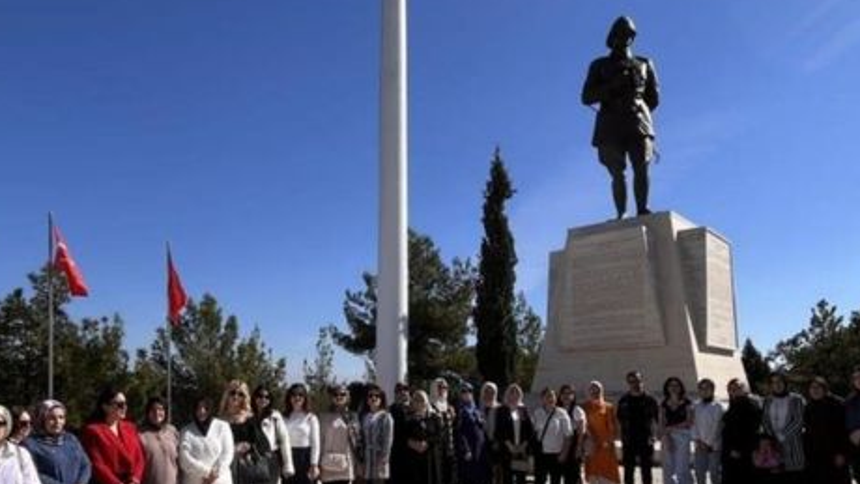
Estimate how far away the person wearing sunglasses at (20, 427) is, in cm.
547.7
